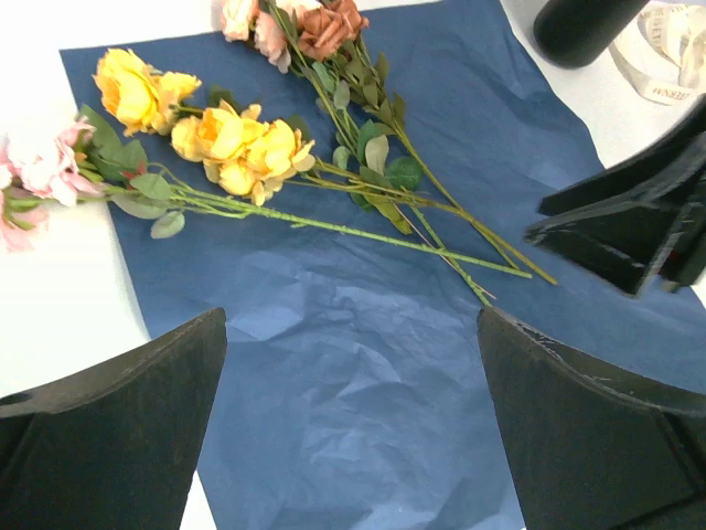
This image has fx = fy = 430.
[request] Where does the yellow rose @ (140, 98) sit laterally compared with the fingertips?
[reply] Left by 0.163 meters.
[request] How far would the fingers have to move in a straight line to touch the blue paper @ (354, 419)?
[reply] 0.234 meters.
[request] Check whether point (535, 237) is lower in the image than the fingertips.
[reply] No.
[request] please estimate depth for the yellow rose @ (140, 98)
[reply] 0.327 meters.
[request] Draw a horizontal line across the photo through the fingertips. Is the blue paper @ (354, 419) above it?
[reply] No.
